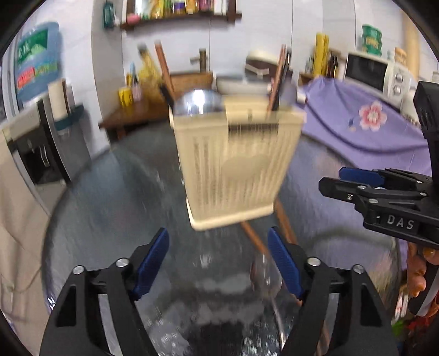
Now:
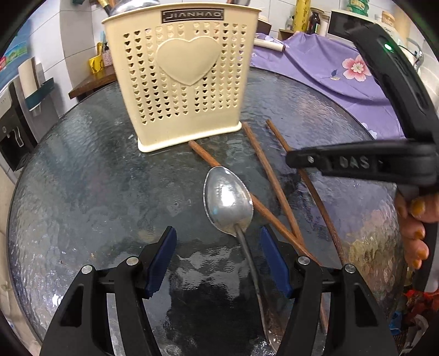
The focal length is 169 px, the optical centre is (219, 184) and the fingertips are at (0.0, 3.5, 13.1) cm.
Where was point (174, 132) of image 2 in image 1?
[223, 212]
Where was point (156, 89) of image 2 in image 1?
[215, 183]
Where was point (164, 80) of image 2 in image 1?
[222, 178]
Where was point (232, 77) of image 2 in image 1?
[274, 175]
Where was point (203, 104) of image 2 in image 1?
[249, 193]
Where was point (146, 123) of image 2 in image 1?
[202, 206]
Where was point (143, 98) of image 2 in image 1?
[203, 189]
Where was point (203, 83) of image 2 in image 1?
[252, 180]
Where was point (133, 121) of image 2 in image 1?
[189, 201]
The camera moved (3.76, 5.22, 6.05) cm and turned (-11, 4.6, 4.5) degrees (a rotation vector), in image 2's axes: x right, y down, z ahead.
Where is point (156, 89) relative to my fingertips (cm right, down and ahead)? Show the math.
Match in image 1: (215, 183)
Lens distortion: too large to triangulate
Depth by eye ~ 13.0 cm
Right of the camera ~ -5.8 cm
Down from the camera ~ -8.8 cm
From the fingertips = (right, down, depth) - fingertips = (-5.8, -8.8, 13.0) - (0.0, 3.5, 13.1) = (-5.8, -12.3, -0.1) cm
Between the fingers? no
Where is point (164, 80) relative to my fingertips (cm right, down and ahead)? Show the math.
Match in image 1: (222, 178)
Lens distortion: too large to triangulate
Depth by eye ~ 12.7 cm
Right of the camera ~ -5.0 cm
Down from the camera ~ -9.5 cm
From the fingertips = (right, down, depth) - fingertips = (-5.0, -9.5, 12.7) - (0.0, 3.5, 13.1) = (-5.0, -13.0, -0.4) cm
Between the fingers? no
